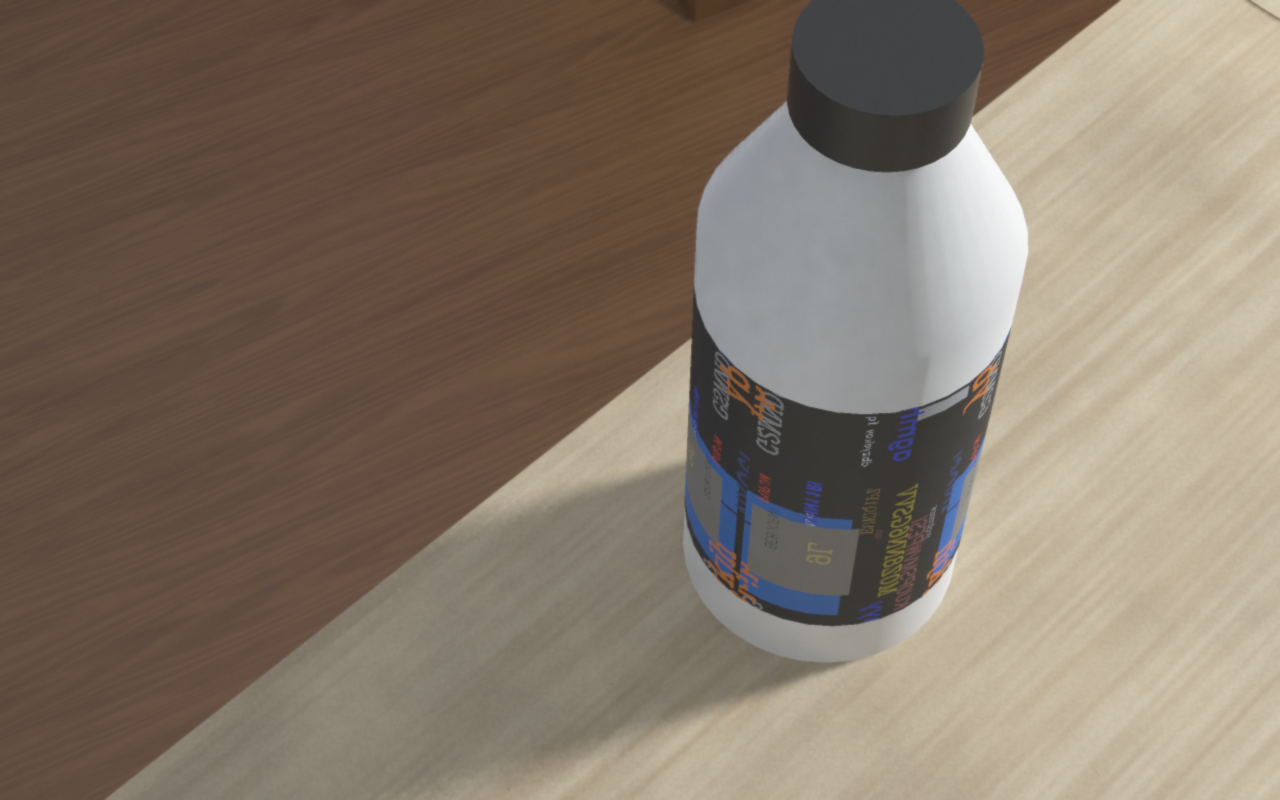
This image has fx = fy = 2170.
estimated depth of the point at (698, 43) (mm)	2271
camera range to the bottle @ (848, 335) (mm)	357
sensor-to-point at (1272, 591) distance (mm)	453
depth at the point at (585, 281) (mm)	2084
additional distance the point at (1250, 709) beyond the point at (1017, 224) (mm)	66
more remote of the point at (984, 118) and the point at (323, 496)	point at (323, 496)
the point at (1272, 591) to the bottle @ (848, 335) dist (mm)	146
